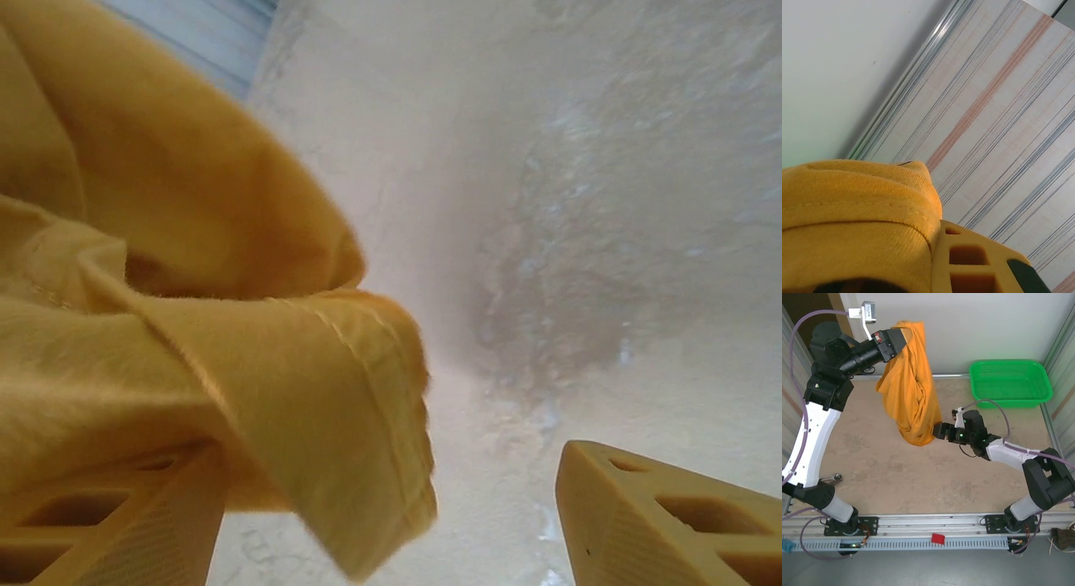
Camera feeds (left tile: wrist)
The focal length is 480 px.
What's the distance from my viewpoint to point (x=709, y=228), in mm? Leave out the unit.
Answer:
183
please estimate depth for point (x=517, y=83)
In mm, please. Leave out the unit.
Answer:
278
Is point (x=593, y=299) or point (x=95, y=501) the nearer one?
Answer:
point (x=95, y=501)
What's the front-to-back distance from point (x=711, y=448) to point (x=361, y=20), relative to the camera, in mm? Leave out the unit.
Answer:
288
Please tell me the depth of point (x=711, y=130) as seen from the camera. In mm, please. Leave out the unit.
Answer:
192
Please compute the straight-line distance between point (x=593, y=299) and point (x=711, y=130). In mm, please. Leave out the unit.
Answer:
81
